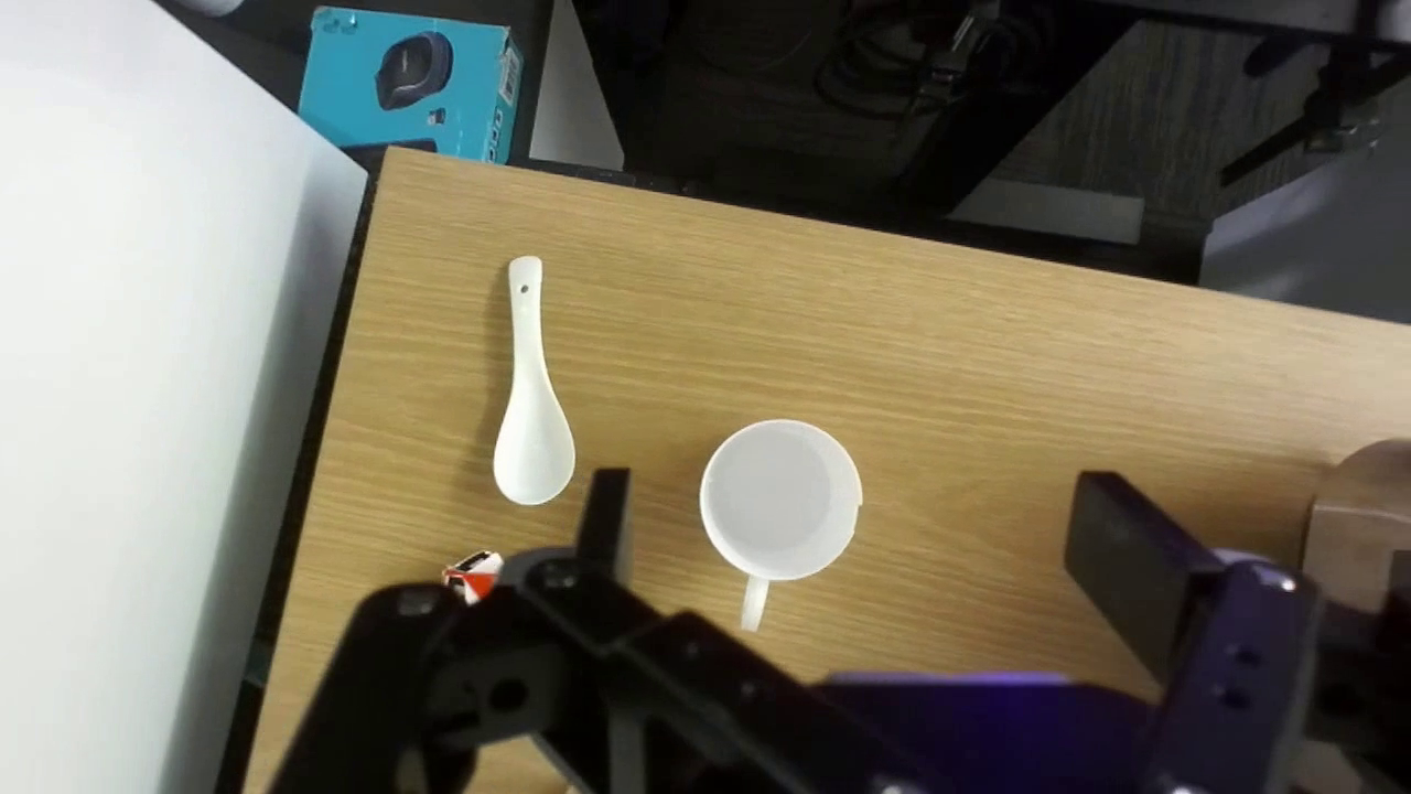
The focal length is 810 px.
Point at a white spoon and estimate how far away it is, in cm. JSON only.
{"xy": [532, 448], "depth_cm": 43.5}
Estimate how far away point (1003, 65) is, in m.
0.69
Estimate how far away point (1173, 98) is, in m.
1.26
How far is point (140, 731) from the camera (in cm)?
47.0
